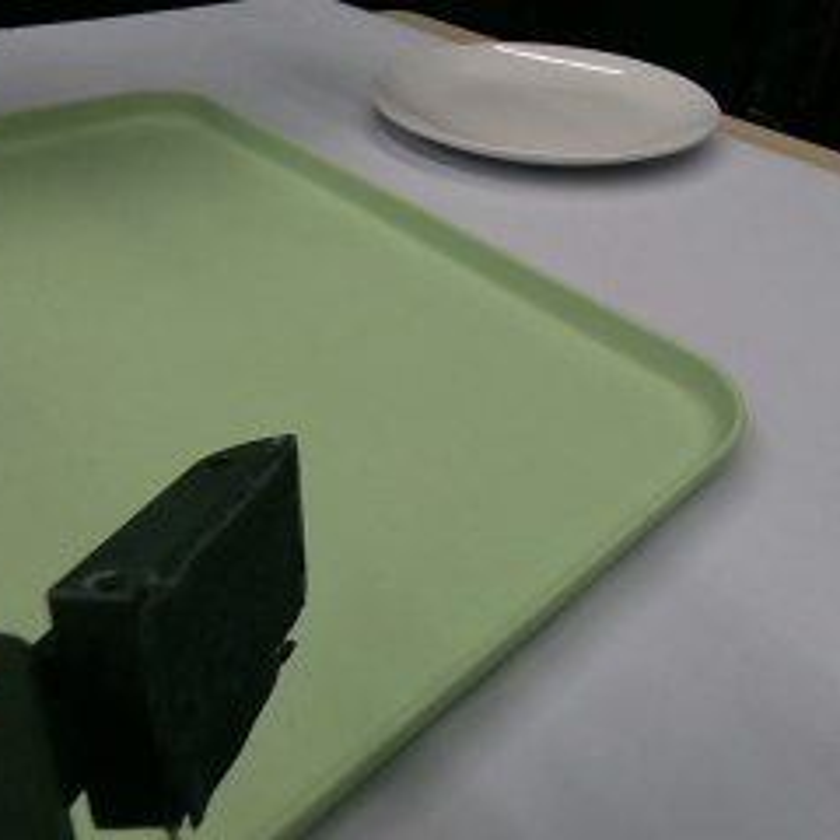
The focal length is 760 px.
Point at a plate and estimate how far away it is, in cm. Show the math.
Position in the image: (544, 103)
Edge pixels: (376, 90), (718, 119)
Apparent span = sqrt((718 - 376)^2 + (119 - 90)^2) = 343 px
True span: about 19.9 cm
Depth = focal length * true span / apparent span = 760 * 19.9 / 343 = 44.1 cm
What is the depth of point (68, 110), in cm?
38.6
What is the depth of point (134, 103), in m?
0.404
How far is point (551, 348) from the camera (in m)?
0.270
